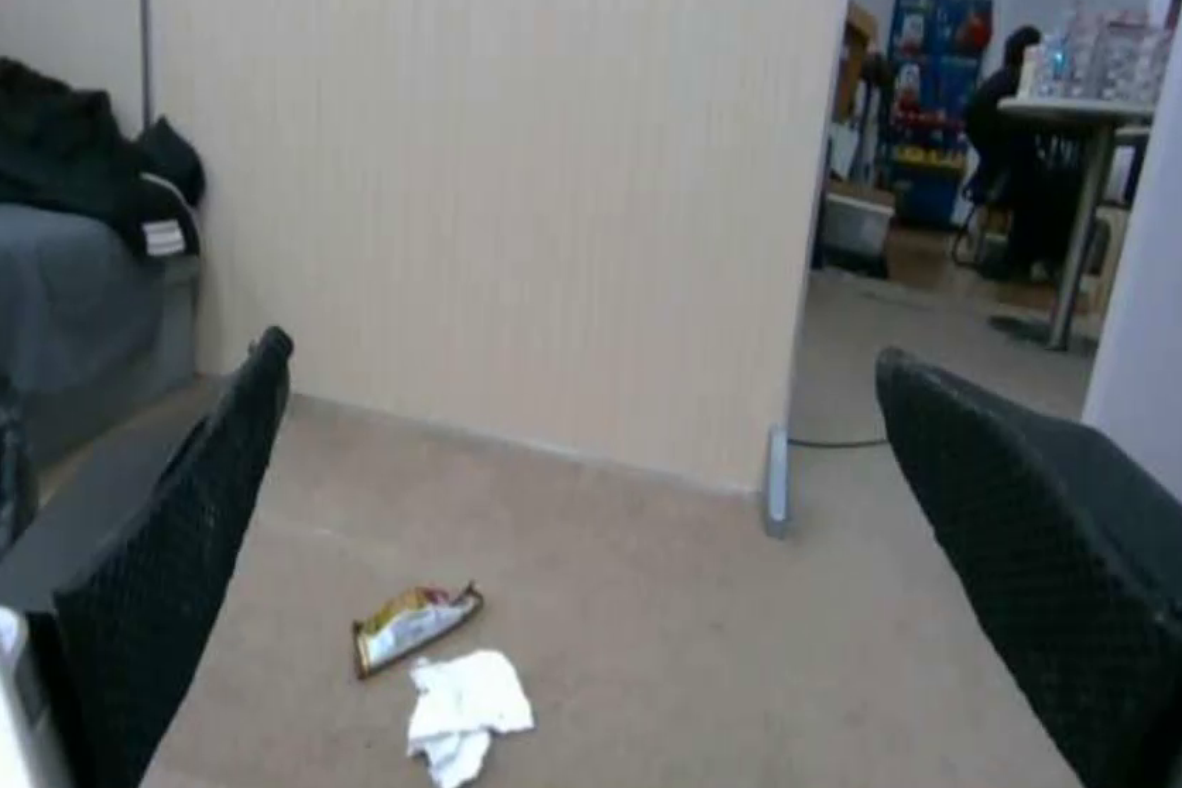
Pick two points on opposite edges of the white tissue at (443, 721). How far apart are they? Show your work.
Actual span ≈ 15.6 cm
Edges: (407, 752), (510, 664)
Span in the image = sqrt((510 - 407)^2 + (752 - 664)^2) = 135 px
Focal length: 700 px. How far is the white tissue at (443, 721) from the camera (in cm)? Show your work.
Distance = focal length * actual span / span in the image = 700 * 15.6 / 135 = 80.9 cm
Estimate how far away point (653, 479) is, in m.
1.343
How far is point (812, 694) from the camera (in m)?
0.862
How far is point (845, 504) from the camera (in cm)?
134.3
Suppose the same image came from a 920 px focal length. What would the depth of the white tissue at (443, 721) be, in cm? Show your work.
Distance = focal length * actual span / span in the image = 920 * 15.6 / 135 = 106.3 cm
